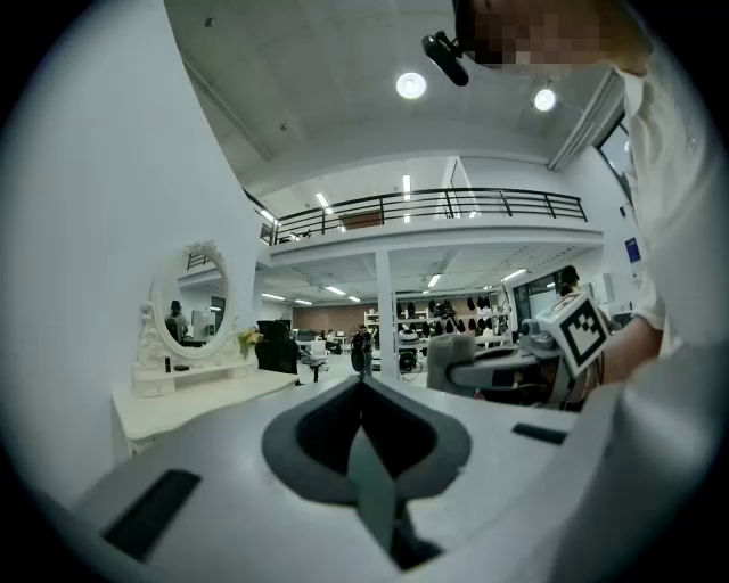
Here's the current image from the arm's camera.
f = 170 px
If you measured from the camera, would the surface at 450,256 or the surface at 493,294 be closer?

The surface at 493,294.

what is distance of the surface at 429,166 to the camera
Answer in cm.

403 cm.

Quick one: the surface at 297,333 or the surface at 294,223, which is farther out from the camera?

The surface at 297,333.

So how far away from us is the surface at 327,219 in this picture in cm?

372 cm.

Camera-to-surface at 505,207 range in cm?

291 cm.

